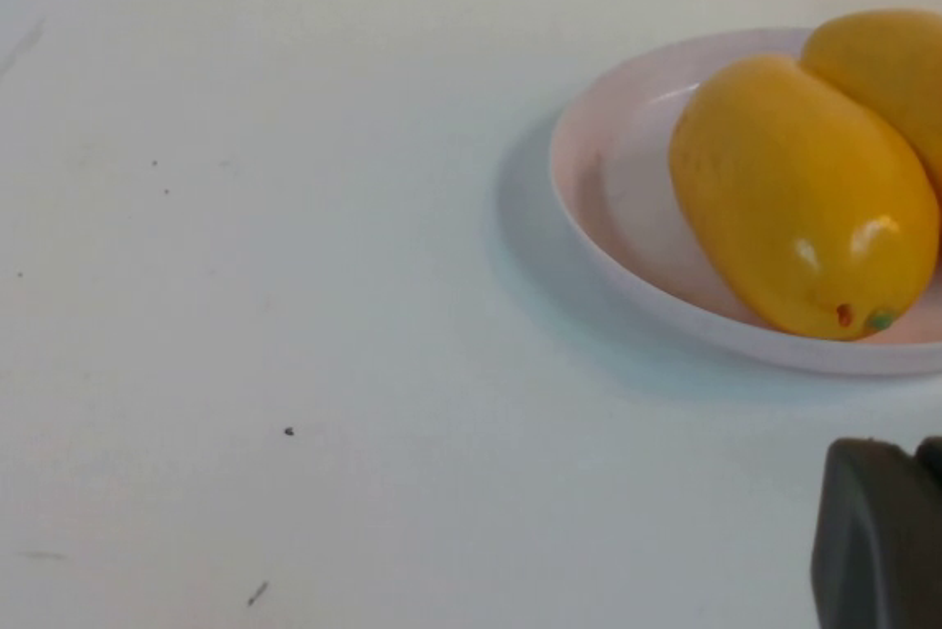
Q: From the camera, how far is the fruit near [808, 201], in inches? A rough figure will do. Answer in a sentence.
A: The estimated depth of the fruit near [808, 201] from the camera is 10in.
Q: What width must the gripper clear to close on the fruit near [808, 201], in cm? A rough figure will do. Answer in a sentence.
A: To fit around the fruit near [808, 201], the fingers should spread 6cm.
